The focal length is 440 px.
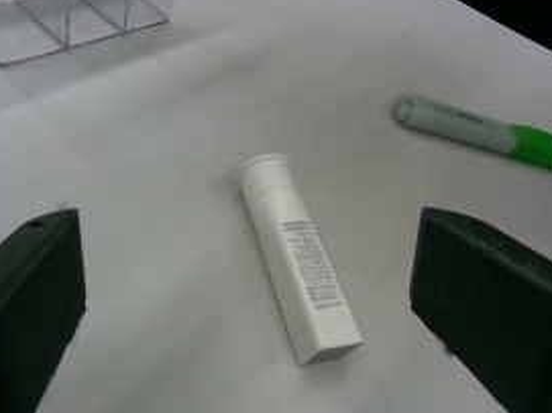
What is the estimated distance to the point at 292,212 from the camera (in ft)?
0.617

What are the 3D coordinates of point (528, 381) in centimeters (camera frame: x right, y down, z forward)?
(4.0, 2.8, 7.8)

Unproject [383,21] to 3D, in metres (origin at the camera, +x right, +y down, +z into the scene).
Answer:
(0.096, -0.169, 0.417)

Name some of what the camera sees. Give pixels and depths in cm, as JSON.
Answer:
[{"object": "green highlighter", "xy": [485, 131], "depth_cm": 31.0}, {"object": "white tube", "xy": [298, 259], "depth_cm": 17.5}]

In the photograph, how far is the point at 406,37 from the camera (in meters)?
0.407

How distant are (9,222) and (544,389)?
0.566ft

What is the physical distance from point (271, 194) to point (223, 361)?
7.1cm

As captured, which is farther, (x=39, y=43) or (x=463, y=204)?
(x=463, y=204)

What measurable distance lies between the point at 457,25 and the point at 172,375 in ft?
1.478

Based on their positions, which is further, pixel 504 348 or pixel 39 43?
pixel 39 43

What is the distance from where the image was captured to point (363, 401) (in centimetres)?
17.1

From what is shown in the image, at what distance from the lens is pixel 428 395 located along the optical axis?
0.601ft

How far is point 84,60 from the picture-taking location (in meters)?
0.242

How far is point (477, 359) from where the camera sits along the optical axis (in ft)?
0.286

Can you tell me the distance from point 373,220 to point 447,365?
0.075 m

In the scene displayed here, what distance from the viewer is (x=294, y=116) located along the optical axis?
27.3cm

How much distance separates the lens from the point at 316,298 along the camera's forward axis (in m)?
0.167

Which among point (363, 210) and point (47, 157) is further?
point (363, 210)
